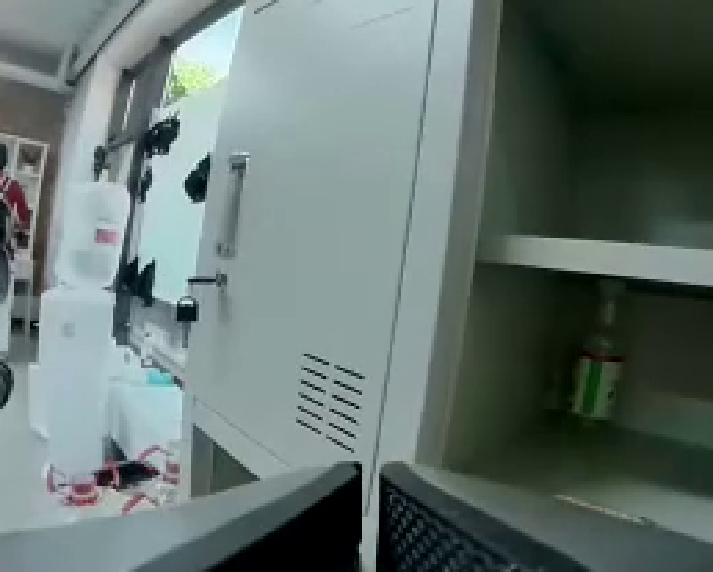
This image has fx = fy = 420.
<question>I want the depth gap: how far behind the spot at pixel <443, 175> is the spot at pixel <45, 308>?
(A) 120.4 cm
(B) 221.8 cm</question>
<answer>(A) 120.4 cm</answer>
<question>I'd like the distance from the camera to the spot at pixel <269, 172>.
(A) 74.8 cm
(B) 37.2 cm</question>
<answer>(B) 37.2 cm</answer>
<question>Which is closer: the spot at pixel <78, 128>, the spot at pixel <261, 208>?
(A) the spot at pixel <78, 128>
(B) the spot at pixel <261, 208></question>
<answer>(B) the spot at pixel <261, 208></answer>
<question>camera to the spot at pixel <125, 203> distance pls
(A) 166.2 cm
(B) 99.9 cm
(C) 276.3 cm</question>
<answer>(A) 166.2 cm</answer>
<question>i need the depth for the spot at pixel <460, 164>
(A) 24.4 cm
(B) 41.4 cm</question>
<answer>(A) 24.4 cm</answer>
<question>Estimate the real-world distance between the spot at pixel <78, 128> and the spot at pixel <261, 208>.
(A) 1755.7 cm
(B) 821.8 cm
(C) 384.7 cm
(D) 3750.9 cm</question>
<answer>(C) 384.7 cm</answer>
